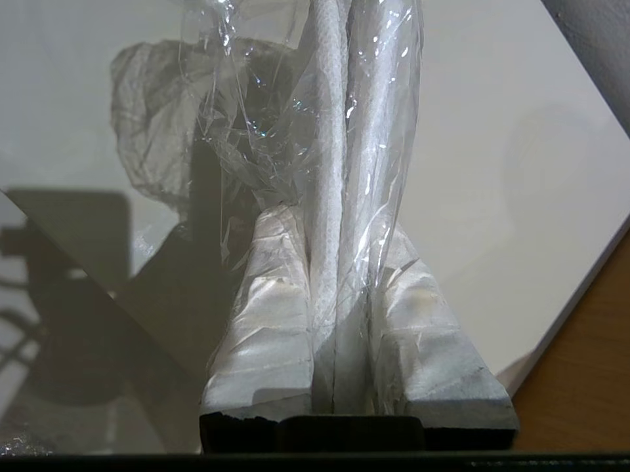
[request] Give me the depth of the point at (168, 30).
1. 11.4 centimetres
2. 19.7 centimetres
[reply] 2
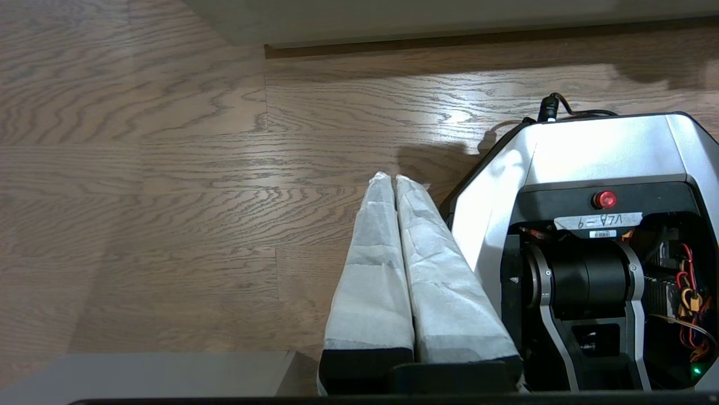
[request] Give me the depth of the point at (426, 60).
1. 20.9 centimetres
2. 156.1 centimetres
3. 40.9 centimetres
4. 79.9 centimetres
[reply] 4
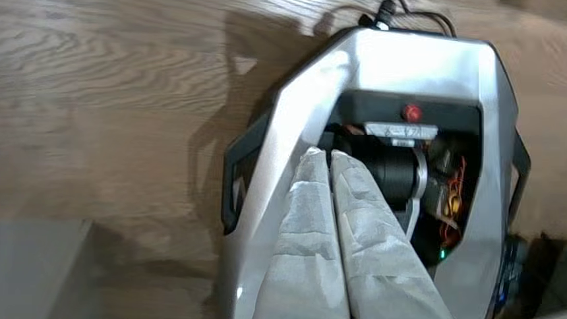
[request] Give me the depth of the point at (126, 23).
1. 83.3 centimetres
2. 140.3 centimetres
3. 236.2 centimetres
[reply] 1
